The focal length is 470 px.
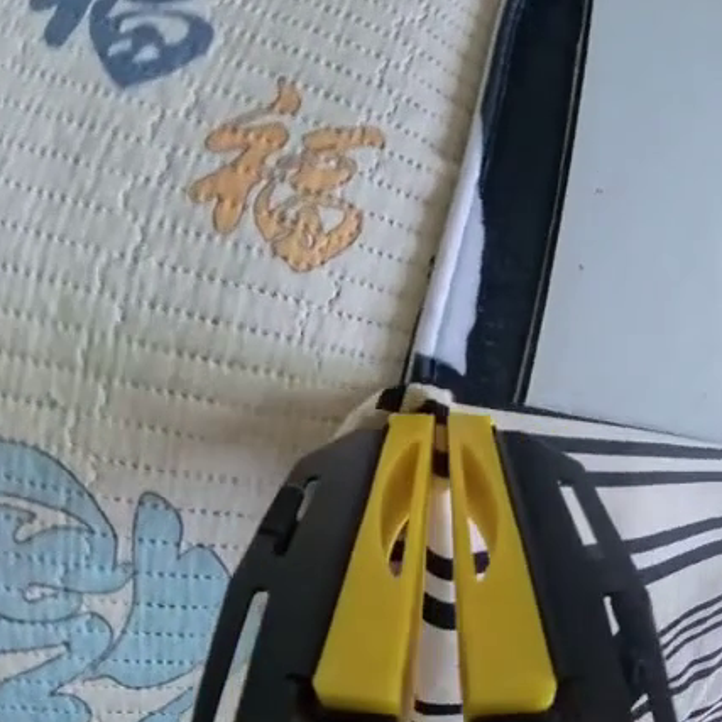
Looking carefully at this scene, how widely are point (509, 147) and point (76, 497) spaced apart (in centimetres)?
26.6

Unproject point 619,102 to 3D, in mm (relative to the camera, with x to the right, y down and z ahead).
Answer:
(165, -179, 262)

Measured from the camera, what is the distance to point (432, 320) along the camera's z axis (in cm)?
22.3

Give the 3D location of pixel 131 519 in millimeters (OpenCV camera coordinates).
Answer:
(-99, 64, 183)

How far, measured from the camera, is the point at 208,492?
19.5cm

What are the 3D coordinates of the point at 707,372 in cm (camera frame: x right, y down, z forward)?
(27.5, 0.4, 31.2)

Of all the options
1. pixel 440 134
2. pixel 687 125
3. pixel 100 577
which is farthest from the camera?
pixel 687 125

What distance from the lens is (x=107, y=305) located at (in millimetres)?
178

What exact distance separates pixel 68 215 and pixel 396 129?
5.90 inches

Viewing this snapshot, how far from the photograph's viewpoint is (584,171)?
9.82 inches

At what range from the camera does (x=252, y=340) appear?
0.198 m

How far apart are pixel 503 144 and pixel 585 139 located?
0.211 ft

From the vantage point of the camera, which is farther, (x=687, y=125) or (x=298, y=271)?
(x=687, y=125)

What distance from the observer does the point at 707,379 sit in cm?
31.2

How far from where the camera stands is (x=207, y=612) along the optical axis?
19.7 centimetres

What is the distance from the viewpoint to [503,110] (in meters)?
0.233

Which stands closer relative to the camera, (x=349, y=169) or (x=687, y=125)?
(x=349, y=169)

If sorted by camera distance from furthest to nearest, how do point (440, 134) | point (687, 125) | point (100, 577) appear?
point (687, 125) > point (440, 134) > point (100, 577)

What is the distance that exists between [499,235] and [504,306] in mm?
37

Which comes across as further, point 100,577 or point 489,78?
point 489,78

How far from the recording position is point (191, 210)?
0.614 ft

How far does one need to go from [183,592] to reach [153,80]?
0.728ft

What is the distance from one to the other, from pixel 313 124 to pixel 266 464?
0.151m
